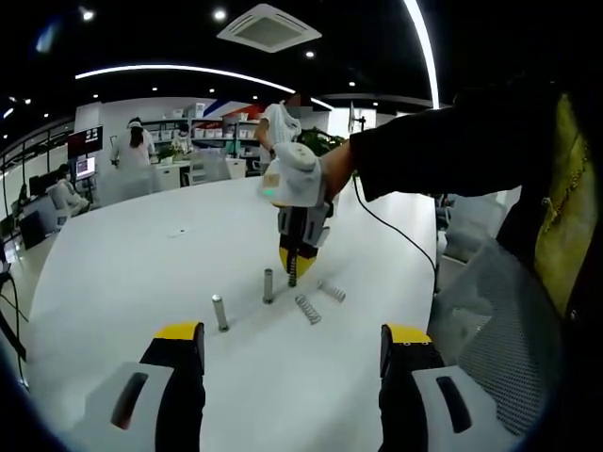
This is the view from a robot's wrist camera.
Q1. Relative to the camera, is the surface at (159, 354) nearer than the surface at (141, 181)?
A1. Yes

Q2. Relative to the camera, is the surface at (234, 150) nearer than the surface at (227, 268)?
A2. No

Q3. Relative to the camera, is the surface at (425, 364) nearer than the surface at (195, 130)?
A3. Yes

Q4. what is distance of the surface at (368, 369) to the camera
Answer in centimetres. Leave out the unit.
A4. 19.3

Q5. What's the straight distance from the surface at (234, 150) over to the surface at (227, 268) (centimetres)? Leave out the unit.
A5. 422.7

